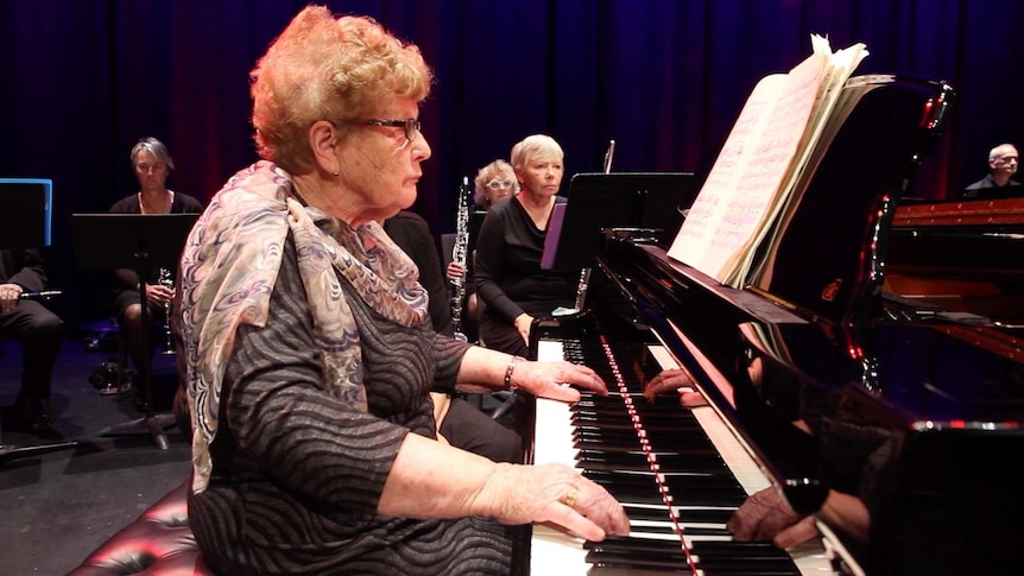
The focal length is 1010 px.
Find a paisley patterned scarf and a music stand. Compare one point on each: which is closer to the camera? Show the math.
Paisley patterned scarf: at (250, 280), depth ~ 166.9 cm
Music stand: at (145, 259), depth ~ 427.4 cm
Comparison: 166.9 < 427.4
Closer: paisley patterned scarf
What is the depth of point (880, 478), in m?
1.214
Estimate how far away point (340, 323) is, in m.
1.753
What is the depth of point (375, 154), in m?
1.900
